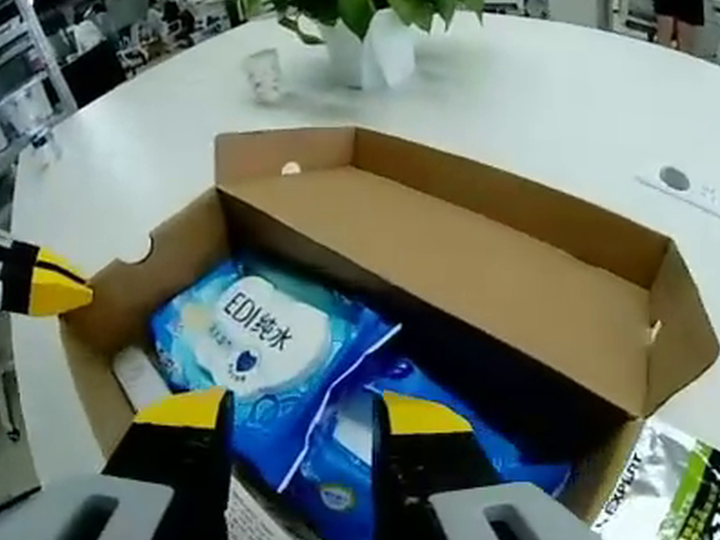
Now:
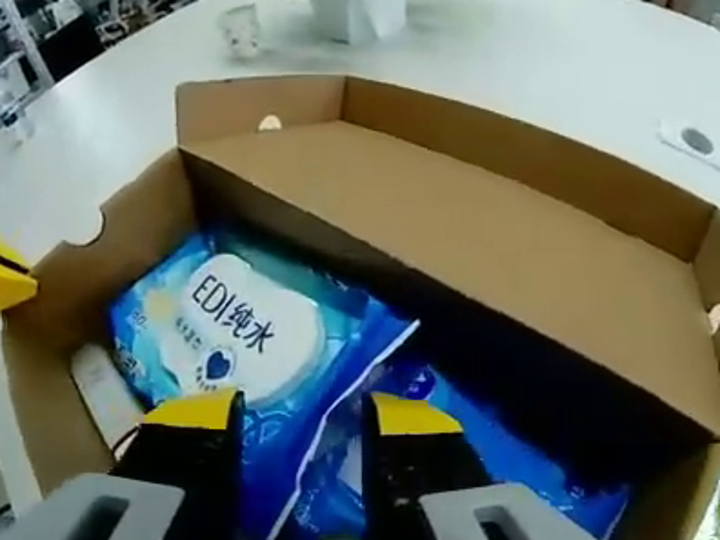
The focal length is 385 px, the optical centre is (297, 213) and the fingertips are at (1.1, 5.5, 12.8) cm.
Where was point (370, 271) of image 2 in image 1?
[366, 289]
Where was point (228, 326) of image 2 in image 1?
[254, 331]
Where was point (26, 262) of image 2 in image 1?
[82, 274]
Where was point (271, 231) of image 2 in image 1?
[291, 259]
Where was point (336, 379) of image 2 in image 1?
[336, 367]
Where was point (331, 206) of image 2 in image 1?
[341, 240]
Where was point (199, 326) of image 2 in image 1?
[229, 332]
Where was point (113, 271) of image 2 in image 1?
[156, 287]
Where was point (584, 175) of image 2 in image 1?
[558, 216]
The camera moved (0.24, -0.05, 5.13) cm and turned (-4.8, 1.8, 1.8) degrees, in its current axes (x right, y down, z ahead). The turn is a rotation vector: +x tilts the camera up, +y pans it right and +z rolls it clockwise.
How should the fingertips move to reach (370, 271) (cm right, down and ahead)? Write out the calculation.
In image 1: (366, 289)
Lens distortion: small
Corrected for the turn = (366, 289) rotated by (4.8, -1.8, -1.8) degrees = (355, 254)
Disparity in y = 254 - 271 = -17 px
Pixels from centre = 254 - 213 = 41 px
Depth = (focal length * move down - pixels from centre * move ahead) / disparity = (385 * (-0.05) - 41 * 5.13) / (-17) = (-19.25 - 210.33) / (-17) = -229.58 / (-17) = 13.5 cm
Right of the camera = (x - centre x) * depth / focal length = (370 - 297) * 13.5 / 385 = 2.6 cm
Down from the camera = (y - centre y) * depth / focal length = (271 - 213) * 13.5 / 385 = 2.0 cm
From the fingertips = (right, down, depth) - fingertips = (2.6, 2.0, 13.5) - (1.1, 5.5, 12.8) = (1.5, -3.5, 0.7) cm
Between the fingers? no
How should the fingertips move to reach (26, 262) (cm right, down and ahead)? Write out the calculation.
In image 1: (82, 274)
Lens distortion: too large to triangulate
Depth by eye ~ 18.9 cm
Right of the camera ~ -16.4 cm
Down from the camera ~ 3.0 cm
From the fingertips = (right, down, depth) - fingertips = (-16.4, 3.0, 18.9) - (1.1, 5.5, 12.8) = (-17.5, -2.5, 6.1) cm
Between the fingers? no
